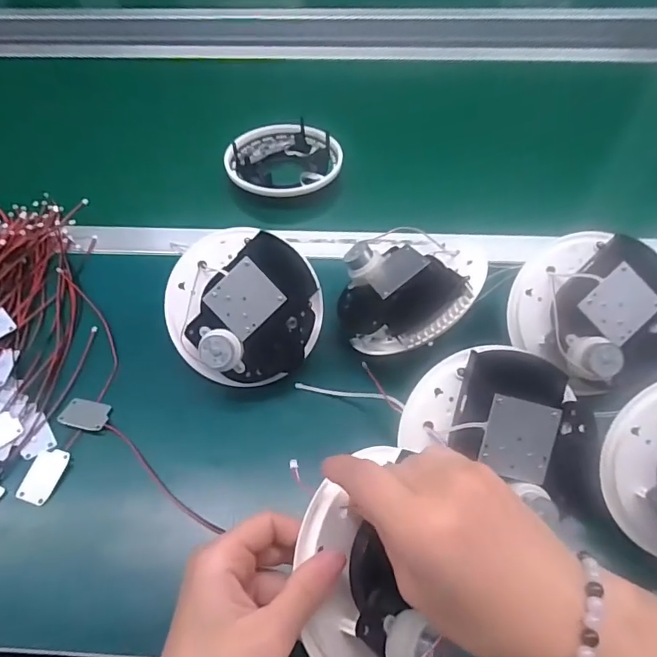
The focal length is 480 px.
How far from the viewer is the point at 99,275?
472 millimetres

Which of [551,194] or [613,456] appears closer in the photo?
[613,456]

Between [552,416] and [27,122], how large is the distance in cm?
119.1

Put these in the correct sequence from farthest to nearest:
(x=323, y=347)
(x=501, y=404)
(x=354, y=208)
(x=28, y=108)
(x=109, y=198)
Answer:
1. (x=354, y=208)
2. (x=109, y=198)
3. (x=28, y=108)
4. (x=323, y=347)
5. (x=501, y=404)

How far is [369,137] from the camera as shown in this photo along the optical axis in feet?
3.894

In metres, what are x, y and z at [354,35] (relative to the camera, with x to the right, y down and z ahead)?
(0.055, -0.627, 1.076)

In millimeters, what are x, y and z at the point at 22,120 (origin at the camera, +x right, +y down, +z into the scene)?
(-648, -437, 1037)

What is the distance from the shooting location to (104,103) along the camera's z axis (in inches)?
39.93

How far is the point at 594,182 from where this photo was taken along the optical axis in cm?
101.5

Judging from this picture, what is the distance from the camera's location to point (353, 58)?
3.613 feet

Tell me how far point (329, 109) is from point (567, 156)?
21.04 inches

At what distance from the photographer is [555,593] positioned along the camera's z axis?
0.176 metres

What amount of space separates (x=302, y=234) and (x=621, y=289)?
0.292m

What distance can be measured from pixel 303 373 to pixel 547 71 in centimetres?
92.9

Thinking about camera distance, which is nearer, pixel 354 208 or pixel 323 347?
pixel 323 347

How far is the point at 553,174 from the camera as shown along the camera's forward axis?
106.6cm

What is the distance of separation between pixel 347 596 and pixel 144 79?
1.103 m

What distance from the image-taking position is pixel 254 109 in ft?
3.755

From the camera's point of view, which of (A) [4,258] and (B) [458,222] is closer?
(A) [4,258]

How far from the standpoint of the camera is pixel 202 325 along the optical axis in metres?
0.374

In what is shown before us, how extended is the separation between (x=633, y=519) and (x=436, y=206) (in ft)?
3.327

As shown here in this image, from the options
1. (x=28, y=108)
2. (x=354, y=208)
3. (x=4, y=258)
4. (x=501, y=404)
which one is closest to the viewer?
(x=501, y=404)

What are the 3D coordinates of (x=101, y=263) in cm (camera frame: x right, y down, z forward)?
(-22.7, -6.4, 48.2)
